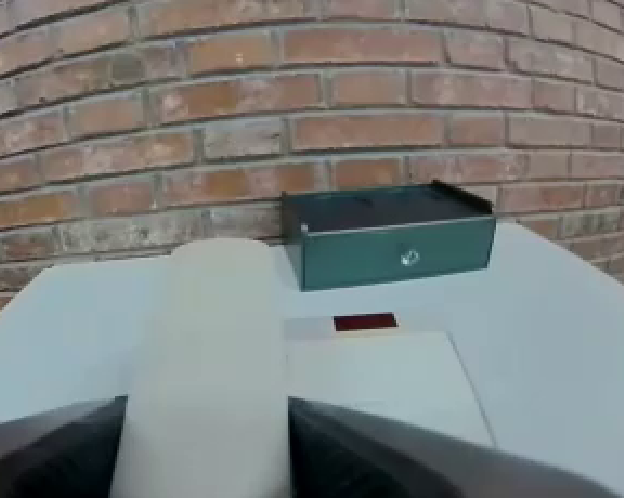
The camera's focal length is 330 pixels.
The point at [209, 382] vs the surface at [152, 3], which is nearer the lens?

point at [209, 382]

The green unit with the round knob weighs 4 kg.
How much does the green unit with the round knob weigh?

4 kg.

Out of the surface at [356, 241] and the surface at [200, 310], which one is the farther away?

surface at [356, 241]

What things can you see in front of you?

I can see a long cream object between dark gripper fingers, a green box with a drawer, a flat white item, a small dark red rectangle, a white tabletop and a brick wall.

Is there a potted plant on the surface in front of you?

No, there is no potted plant on the surface.

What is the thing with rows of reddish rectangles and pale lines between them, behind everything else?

A brick wall.

